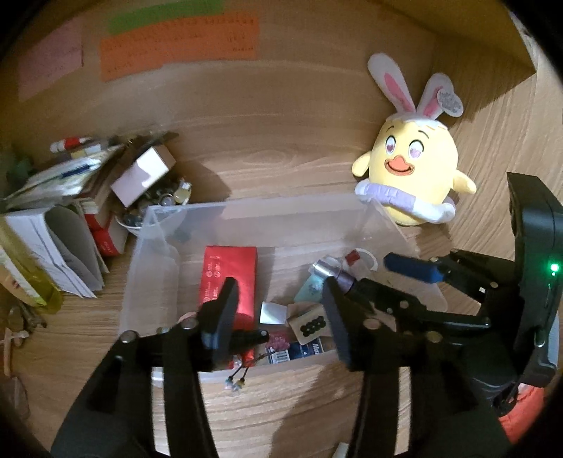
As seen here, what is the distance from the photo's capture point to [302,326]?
0.170 m

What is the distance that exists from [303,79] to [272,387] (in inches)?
14.21

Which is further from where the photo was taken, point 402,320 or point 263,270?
point 263,270

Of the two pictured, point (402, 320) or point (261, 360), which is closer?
point (402, 320)

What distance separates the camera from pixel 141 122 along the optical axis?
0.217m

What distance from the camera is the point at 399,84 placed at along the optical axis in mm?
242

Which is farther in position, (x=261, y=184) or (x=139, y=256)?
(x=261, y=184)

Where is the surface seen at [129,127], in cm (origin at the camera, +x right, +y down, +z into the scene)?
(-20.3, -13.4, 21.3)

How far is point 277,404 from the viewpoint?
142 millimetres

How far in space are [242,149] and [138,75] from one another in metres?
0.189

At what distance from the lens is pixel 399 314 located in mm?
115

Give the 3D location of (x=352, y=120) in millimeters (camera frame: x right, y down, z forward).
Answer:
(117, -177, 313)

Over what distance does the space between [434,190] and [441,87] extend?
18.8 centimetres

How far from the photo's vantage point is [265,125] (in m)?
0.283

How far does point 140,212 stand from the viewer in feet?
0.696

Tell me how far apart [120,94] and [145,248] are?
20.7 cm

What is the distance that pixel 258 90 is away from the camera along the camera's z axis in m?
0.245
